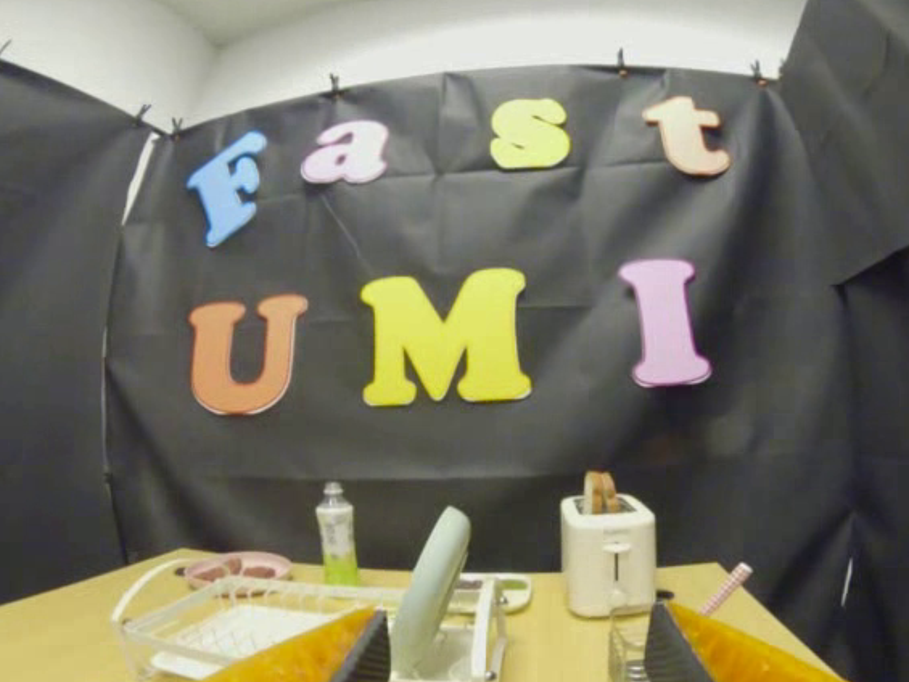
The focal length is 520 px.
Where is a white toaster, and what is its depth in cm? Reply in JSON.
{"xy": [608, 539], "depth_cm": 67.4}
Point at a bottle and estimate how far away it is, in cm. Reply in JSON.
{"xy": [337, 515], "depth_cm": 77.1}
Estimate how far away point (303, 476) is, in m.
1.020
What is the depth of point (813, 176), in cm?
99.5
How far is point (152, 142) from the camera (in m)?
1.009
